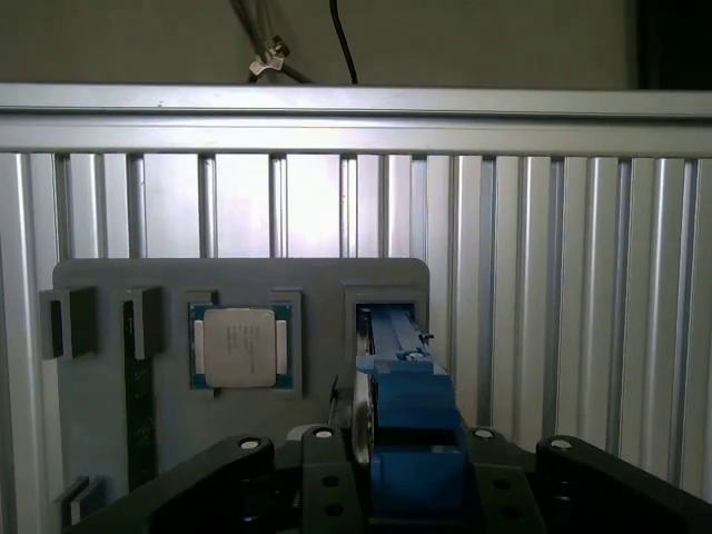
i need the depth for the spot at pixel (520, 318)
A) 43.6 cm B) 15.0 cm C) 25.6 cm
C) 25.6 cm
please estimate depth for the spot at pixel (273, 49)
A) 49.2 cm B) 70.6 cm
B) 70.6 cm
Identify the one closer to the camera: the spot at pixel (43, 117) or the spot at pixel (480, 444).
A) the spot at pixel (43, 117) B) the spot at pixel (480, 444)
B) the spot at pixel (480, 444)
How far is the spot at pixel (636, 401) from me, looking through this camera?
A) 26.1 cm B) 54.8 cm
A) 26.1 cm
